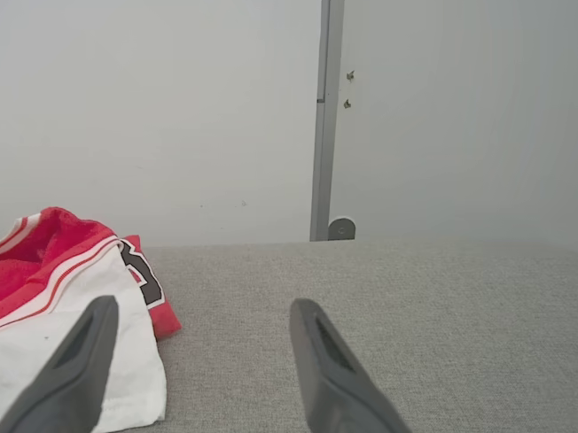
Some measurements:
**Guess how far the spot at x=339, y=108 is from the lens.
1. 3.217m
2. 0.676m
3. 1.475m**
2

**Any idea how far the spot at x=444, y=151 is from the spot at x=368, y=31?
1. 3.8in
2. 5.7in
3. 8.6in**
3

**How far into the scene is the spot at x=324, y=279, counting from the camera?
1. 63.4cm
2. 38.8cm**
2

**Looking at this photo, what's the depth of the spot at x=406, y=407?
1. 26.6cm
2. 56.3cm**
1

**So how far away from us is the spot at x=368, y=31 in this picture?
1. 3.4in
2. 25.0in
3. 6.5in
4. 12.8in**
2

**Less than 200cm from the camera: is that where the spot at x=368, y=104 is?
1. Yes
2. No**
1

